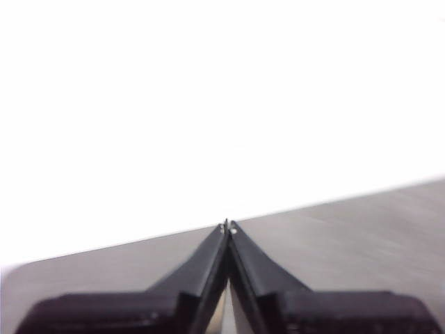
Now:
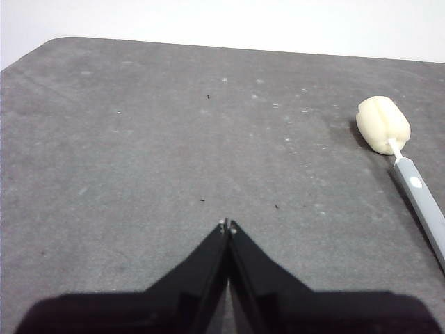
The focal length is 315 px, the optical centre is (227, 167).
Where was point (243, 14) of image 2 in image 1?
[163, 209]
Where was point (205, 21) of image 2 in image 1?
[132, 221]
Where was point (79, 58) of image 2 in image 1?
[18, 300]
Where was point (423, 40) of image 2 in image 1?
[309, 188]
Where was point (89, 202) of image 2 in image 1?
out of view
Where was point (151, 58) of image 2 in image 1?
[87, 276]
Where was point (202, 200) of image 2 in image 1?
out of view
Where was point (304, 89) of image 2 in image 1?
hidden
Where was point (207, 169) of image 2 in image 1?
out of view
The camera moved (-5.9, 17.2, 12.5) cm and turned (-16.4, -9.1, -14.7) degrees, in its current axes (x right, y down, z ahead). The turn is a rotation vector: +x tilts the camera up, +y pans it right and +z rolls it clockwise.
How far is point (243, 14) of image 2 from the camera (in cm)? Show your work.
In image 1: (163, 209)
Lens distortion: small
Corrected for the turn = (163, 209) rotated by (16.4, 9.1, 14.7) degrees = (216, 108)
Disparity in y = 108 - 14 = 94 px
Pixels from centre = 108 - 167 = -59 px
Depth = (focal length * move down - pixels from centre * move ahead) / disparity = (315 * 17.2 - (-59) * 12.5) / 94 = (5418 - (-737.5)) / 94 = 6155.5 / 94 = 65.5 cm
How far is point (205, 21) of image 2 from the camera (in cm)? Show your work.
In image 1: (132, 221)
Lens distortion: small
Corrected for the turn = (132, 221) rotated by (16.4, 9.1, 14.7) degrees = (185, 112)
Disparity in y = 112 - 21 = 91 px
Pixels from centre = 112 - 167 = -55 px
Depth = (focal length * move down - pixels from centre * move ahead) / disparity = (315 * 17.2 - (-55) * 12.5) / 91 = (5418 - (-687.5)) / 91 = 6105.5 / 91 = 67.1 cm
